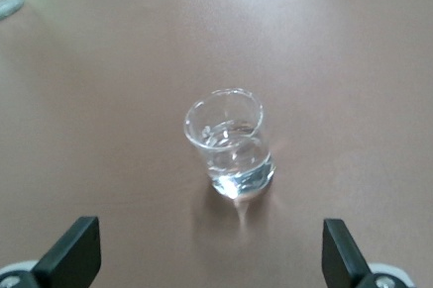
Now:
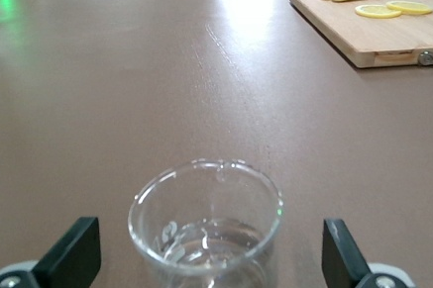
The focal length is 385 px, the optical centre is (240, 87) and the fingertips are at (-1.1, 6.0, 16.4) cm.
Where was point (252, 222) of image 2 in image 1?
[248, 119]
